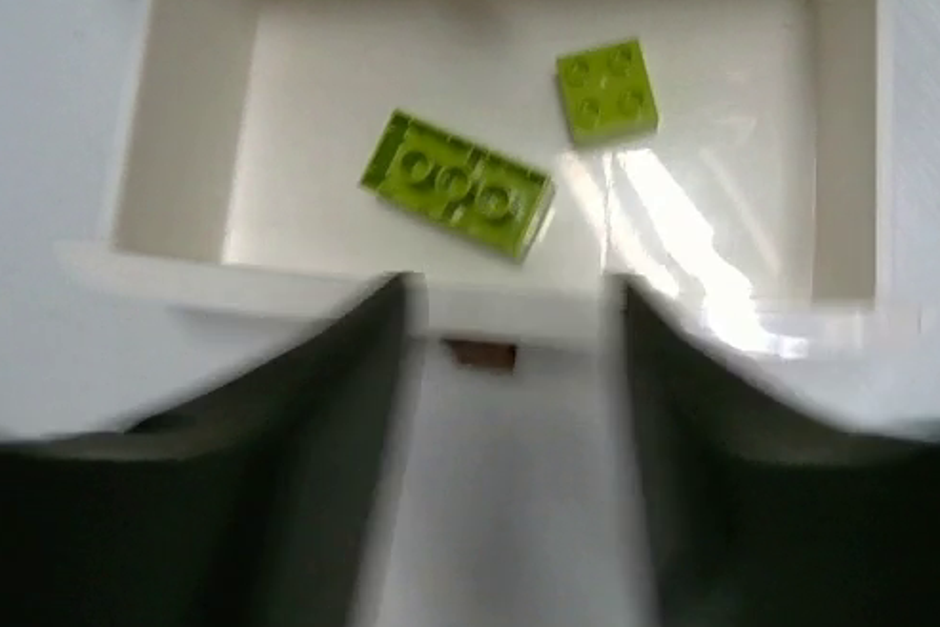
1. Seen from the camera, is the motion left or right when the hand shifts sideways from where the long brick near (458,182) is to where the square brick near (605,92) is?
Right
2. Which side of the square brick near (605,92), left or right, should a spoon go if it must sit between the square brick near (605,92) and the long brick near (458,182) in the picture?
Left
